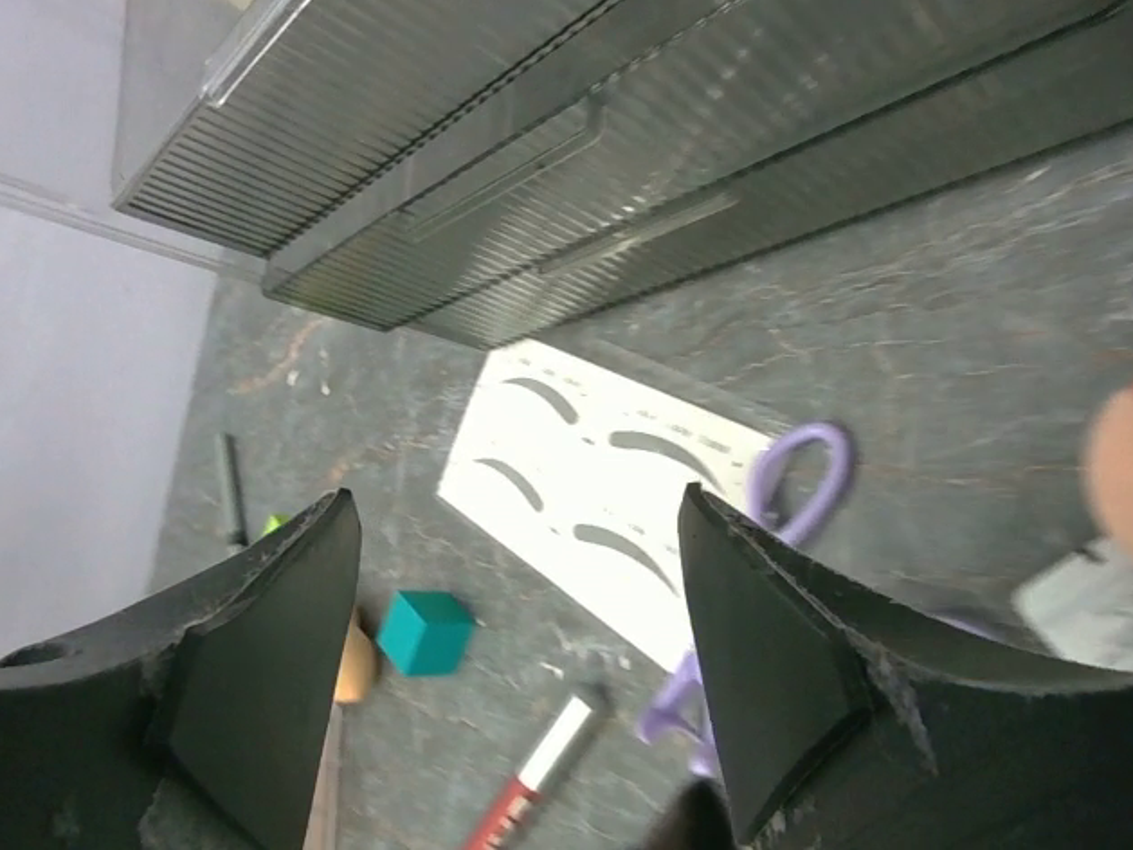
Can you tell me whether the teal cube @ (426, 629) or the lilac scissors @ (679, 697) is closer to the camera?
the lilac scissors

